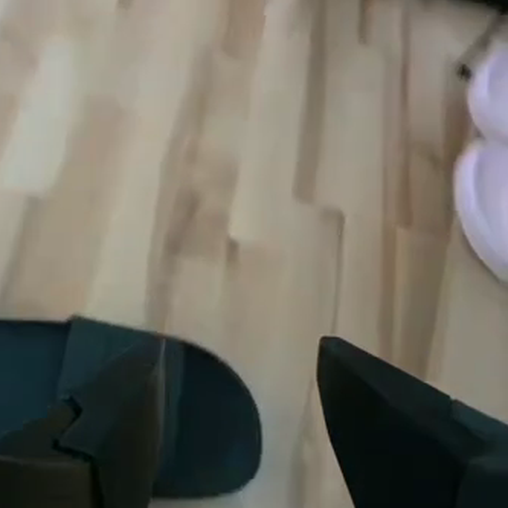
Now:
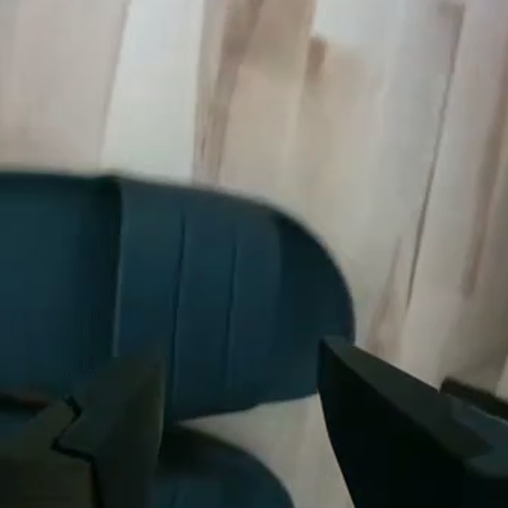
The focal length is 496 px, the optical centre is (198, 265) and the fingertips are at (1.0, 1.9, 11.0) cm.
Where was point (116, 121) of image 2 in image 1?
[93, 294]
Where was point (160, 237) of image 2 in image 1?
[95, 352]
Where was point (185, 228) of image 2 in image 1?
[108, 349]
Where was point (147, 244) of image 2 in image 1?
[81, 358]
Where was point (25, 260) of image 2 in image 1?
[16, 375]
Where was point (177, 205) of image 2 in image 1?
[105, 332]
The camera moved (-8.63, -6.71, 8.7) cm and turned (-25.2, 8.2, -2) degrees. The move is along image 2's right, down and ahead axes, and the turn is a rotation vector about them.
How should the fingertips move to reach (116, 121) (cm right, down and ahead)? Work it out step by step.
Match in image 1: (93, 294)
Lens distortion: small
Corrected for the turn = (93, 294) rotated by (25.2, -8.2, 2) degrees = (6, 56)
Disparity in x = 6 - 116 = -110 px
Pixels from centre = 6 - 198 = -192 px
Depth = (focal length * move right - pixels from centre * move ahead) / disparity = (496 * (-8.63) - (-192) * 8.7) / (-110) = (-4280.48 - (-1670.4)) / (-110) = -2610.08 / (-110) = 23.7 cm
Right of the camera = (x - centre x) * depth / focal length = (116 - 198) * 23.7 / 496 = -3.9 cm
Down from the camera = (y - centre y) * depth / focal length = (121 - 265) * 23.7 / 496 = -6.9 cm
From the fingertips = (right, down, depth) - fingertips = (-3.9, -6.9, 23.7) - (1.0, 1.9, 11.0) = (-4.9, -8.8, 12.7) cm
Between the fingers? no
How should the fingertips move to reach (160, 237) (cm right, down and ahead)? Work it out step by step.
Match in image 1: (95, 352)
Lens distortion: small
Corrected for the turn = (95, 352) rotated by (25.2, -8.2, 2) degrees = (15, 123)
Disparity in x = 15 - 160 = -145 px
Pixels from centre = 15 - 198 = -183 px
Depth = (focal length * move right - pixels from centre * move ahead) / disparity = (496 * (-8.63) - (-183) * 8.7) / (-145) = (-4280.48 - (-1592.1)) / (-145) = -2688.38 / (-145) = 18.5 cm
Right of the camera = (x - centre x) * depth / focal length = (160 - 198) * 18.5 / 496 = -1.4 cm
Down from the camera = (y - centre y) * depth / focal length = (237 - 265) * 18.5 / 496 = -1.0 cm
From the fingertips = (right, down, depth) - fingertips = (-1.4, -1.0, 18.5) - (1.0, 1.9, 11.0) = (-2.4, -2.9, 7.5) cm
Between the fingers? no
